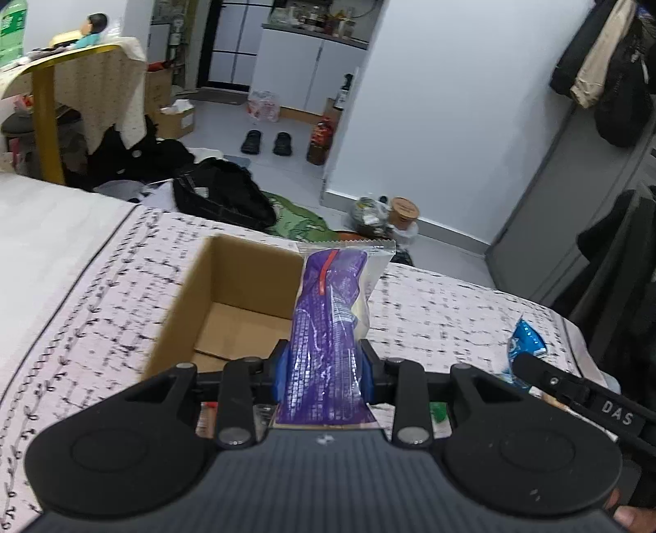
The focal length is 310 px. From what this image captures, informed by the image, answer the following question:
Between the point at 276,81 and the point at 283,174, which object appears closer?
the point at 283,174

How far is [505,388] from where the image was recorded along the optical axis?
0.248 feet

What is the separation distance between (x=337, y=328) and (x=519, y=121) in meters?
1.428

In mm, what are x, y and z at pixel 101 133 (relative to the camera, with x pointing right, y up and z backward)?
(-837, 527, -827)

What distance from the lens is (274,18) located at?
181.4cm

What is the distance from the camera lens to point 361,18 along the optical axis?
1925mm

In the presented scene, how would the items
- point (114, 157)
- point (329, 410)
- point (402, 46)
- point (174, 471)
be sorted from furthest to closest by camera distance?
point (114, 157), point (402, 46), point (329, 410), point (174, 471)

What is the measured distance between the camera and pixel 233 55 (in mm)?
2298

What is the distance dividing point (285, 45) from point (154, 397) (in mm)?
2528

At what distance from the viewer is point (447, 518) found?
0.036m

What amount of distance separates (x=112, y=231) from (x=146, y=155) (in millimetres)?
999

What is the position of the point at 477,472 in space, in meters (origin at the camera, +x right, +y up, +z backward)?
(0.030, -0.038, -0.044)

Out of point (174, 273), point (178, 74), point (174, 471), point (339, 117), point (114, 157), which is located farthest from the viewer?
point (178, 74)

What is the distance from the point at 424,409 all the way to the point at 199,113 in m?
2.510

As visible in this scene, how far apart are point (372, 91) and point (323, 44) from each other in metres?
1.276

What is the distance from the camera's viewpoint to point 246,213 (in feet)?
3.463

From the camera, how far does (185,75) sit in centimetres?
232.0

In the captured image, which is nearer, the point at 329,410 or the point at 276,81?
the point at 329,410

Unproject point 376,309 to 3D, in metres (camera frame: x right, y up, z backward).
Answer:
(0.070, -0.047, -0.403)

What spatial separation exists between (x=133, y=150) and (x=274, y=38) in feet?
5.039

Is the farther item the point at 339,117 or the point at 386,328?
the point at 339,117

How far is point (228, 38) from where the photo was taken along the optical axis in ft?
7.116

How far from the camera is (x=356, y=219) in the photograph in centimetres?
129.4
